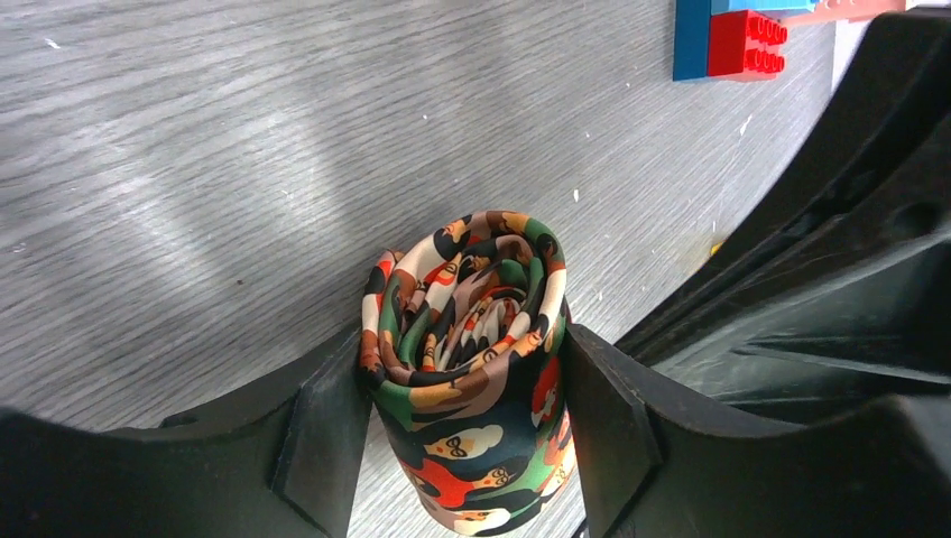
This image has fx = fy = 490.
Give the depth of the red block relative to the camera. 258 millimeters
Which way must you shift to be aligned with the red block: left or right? Right
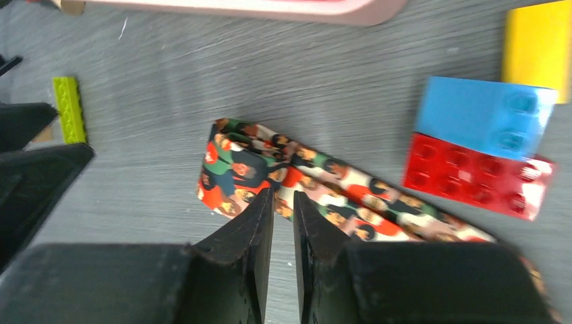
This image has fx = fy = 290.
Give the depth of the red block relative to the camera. 147 millimeters
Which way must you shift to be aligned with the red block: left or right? Right
